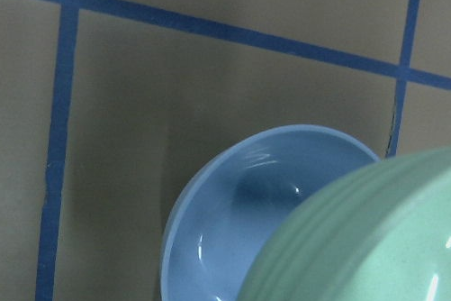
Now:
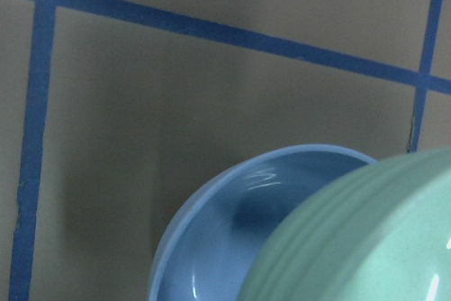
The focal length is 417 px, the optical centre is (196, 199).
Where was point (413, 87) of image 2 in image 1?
[394, 79]
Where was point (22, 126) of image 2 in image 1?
[50, 114]
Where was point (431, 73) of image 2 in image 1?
[411, 66]
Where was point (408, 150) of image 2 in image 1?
[390, 136]
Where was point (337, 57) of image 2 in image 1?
[325, 52]
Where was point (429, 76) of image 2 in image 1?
[409, 68]
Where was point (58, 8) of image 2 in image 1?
[80, 10]
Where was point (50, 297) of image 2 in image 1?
[74, 266]
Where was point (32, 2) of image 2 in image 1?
[59, 5]
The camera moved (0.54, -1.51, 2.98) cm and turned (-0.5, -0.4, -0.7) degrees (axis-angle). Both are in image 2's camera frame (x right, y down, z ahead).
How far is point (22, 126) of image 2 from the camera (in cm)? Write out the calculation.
Match in image 1: (50, 114)
Lens distortion: small
Corrected for the turn = (50, 114) rotated by (0.5, 0.4, 0.7) degrees = (54, 109)
Shift in x = 54 - 22 = 32 px
Pixels from centre = 54 - 196 = -142 px
Depth = (focal length * move right - pixels from centre * move ahead) / shift = (417 * 0.54 - (-142) * 2.98) / 32 = (225.18 - (-423.16)) / 32 = 648.34 / 32 = 20.3 cm
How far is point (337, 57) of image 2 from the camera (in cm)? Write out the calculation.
Match in image 1: (325, 52)
Lens distortion: small
Corrected for the turn = (325, 52) rotated by (0.5, 0.4, 0.7) degrees = (330, 49)
Shift in y = 49 - 57 = -8 px, too small to triangulate
Depth by eye ≈ 25.9 cm
